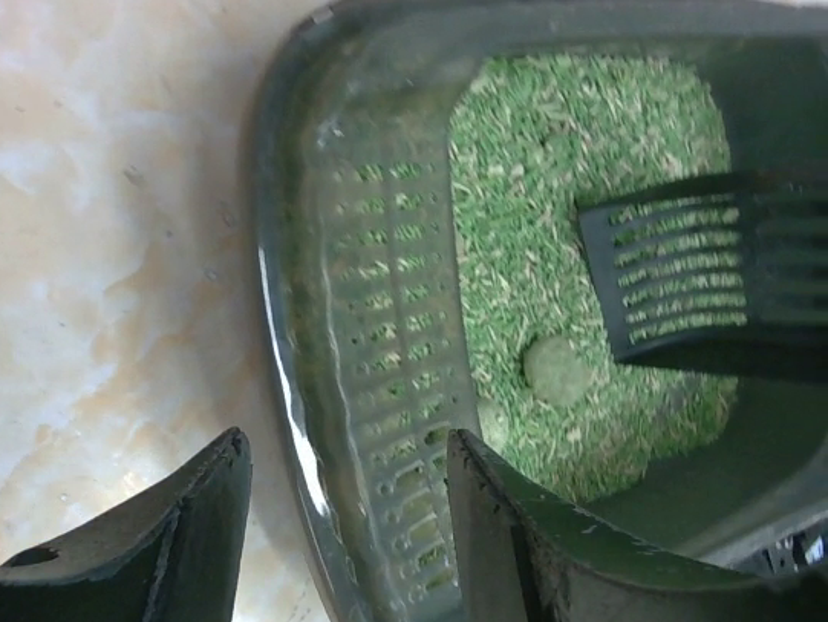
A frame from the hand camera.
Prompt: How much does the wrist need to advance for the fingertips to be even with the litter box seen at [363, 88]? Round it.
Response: Around 10 centimetres forward.

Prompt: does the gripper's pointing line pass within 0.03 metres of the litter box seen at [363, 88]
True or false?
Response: False

